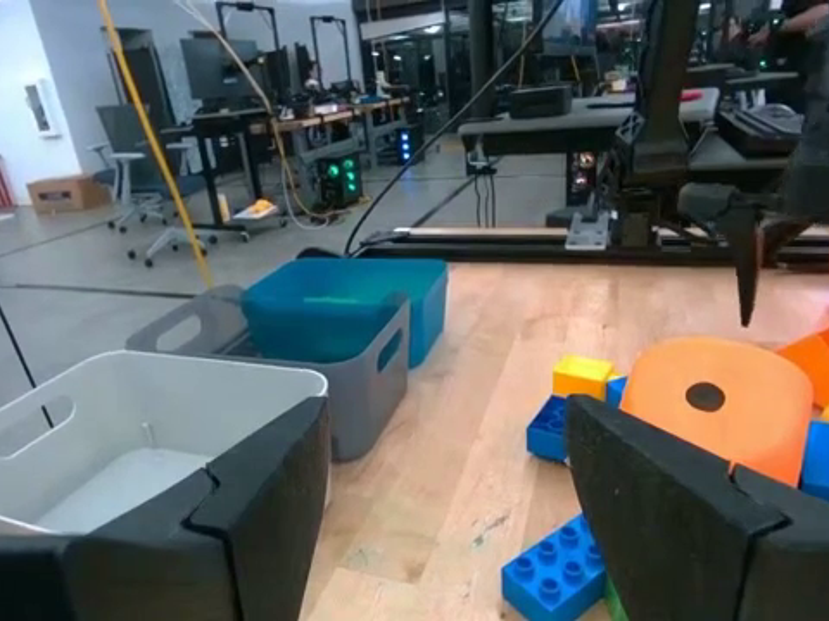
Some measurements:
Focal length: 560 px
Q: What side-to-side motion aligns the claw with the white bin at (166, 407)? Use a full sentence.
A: Compared with the fingertips, the white bin at (166, 407) sits off to the side by 17.4 cm to the left.
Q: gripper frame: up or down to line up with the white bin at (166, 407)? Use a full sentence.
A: In the gripper frame, pointing straight at the white bin at (166, 407) requires the gripper to move down.
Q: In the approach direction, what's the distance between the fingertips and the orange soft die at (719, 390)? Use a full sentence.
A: In the gripper's forward direction, the gap from the tips to the orange soft die at (719, 390) measures 14.4 cm.
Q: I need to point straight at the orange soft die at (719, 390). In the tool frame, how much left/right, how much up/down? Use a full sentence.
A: To center the orange soft die at (719, 390) on the tool axis, the gripper moves 14.8 cm to the right and 7.0 cm down.
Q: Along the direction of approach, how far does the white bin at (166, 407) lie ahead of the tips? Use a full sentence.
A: The along-axis distance from the fingertips to the white bin at (166, 407) works out to 26.1 cm.
